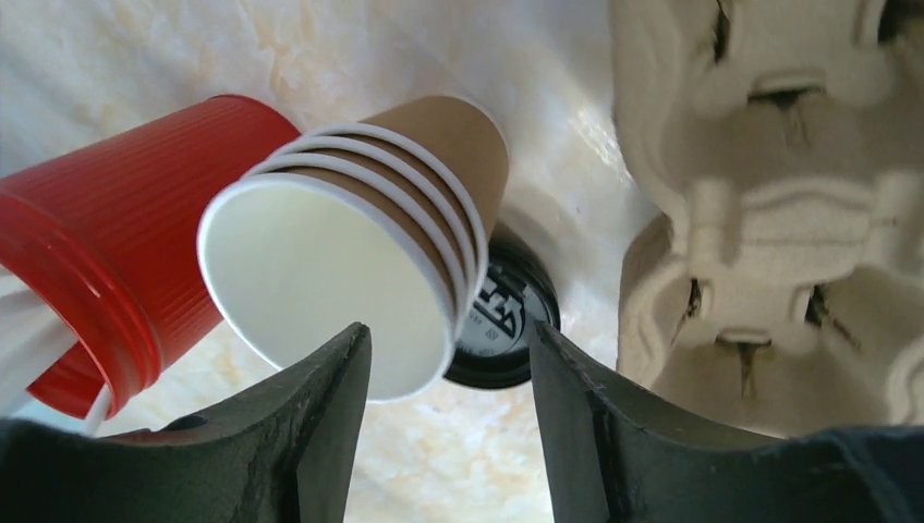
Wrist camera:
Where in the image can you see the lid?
(505,316)
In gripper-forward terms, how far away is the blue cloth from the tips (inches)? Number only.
Not in this picture.
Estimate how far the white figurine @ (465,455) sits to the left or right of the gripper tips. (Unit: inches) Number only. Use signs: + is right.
Can't see any white figurine.
